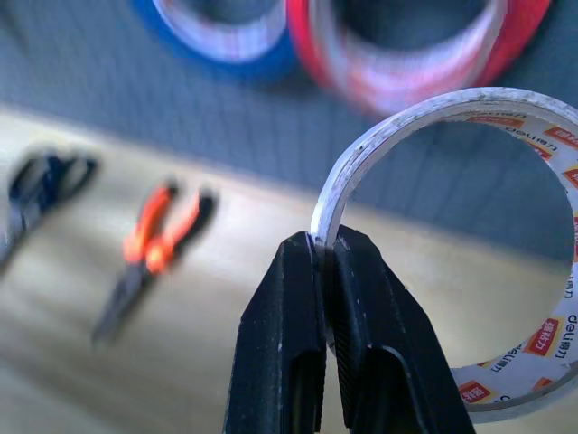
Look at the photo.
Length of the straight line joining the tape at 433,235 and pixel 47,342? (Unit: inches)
Around 13.2 in, point to point.
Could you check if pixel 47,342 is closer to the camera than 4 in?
nope
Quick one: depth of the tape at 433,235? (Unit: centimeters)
Approximately 31.0 cm.
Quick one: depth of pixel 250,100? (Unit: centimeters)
It's about 27.9 cm away.
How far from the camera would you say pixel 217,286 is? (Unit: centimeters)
29.7 cm, roughly.
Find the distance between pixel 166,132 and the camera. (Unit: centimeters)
35.7 cm, roughly.
